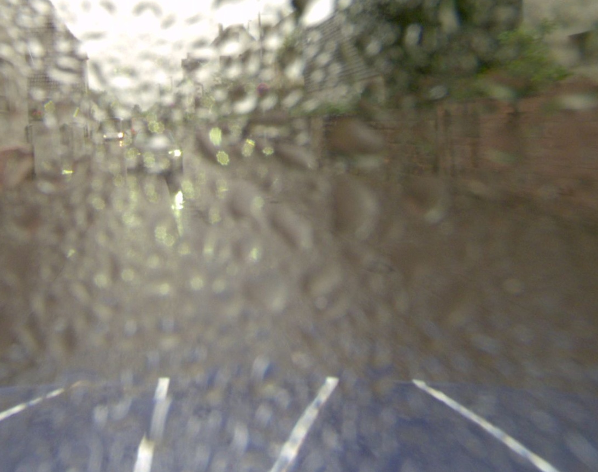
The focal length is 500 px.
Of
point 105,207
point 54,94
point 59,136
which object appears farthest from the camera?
point 54,94

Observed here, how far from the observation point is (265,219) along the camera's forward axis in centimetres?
828

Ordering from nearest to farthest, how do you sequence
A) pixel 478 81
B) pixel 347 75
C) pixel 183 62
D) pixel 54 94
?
pixel 478 81, pixel 347 75, pixel 54 94, pixel 183 62

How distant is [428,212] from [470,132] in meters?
1.34

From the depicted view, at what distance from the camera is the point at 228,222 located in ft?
27.0

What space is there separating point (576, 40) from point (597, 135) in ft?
8.20

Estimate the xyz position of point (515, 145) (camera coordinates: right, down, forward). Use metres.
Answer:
(2.66, -1.24, 7.31)

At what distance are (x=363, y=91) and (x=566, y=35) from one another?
5613 mm

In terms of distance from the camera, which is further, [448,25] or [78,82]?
[78,82]

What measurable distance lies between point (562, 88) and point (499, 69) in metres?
1.59

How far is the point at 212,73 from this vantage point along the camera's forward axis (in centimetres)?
4787

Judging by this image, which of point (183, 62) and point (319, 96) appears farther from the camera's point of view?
point (183, 62)

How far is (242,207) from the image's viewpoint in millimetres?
9449

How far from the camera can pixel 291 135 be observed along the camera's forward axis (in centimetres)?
1733

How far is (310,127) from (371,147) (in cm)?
452

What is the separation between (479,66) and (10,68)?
35.4 feet

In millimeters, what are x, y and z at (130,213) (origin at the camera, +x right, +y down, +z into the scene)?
(-3196, -357, 9086)

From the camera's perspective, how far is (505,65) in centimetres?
864

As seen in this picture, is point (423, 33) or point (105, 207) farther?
point (105, 207)

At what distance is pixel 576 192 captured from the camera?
21.4 ft

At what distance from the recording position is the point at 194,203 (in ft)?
33.2

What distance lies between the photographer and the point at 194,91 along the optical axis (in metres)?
48.6

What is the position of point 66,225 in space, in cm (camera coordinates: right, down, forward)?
(-396, -9, 797)
